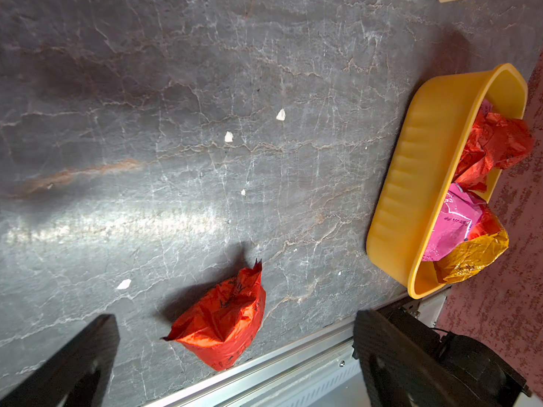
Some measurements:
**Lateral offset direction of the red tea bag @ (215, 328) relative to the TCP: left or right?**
left

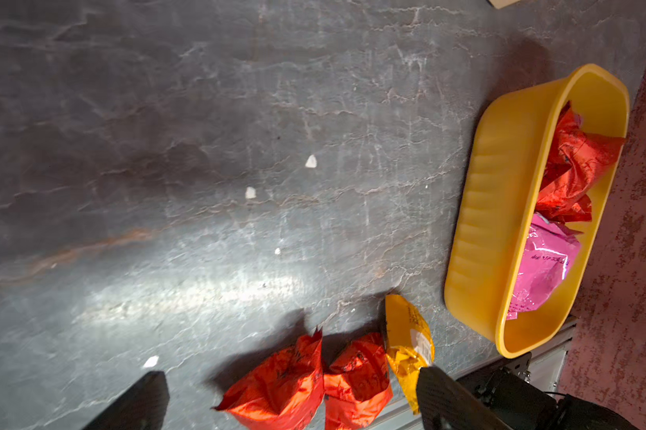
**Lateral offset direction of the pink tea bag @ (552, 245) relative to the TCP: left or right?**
right

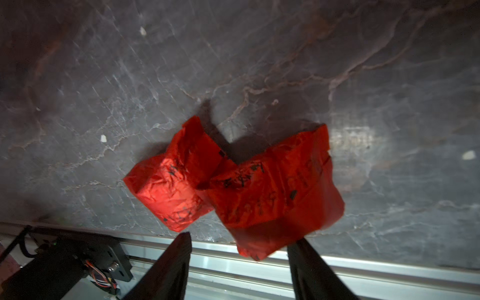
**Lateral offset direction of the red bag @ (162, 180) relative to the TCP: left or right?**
left

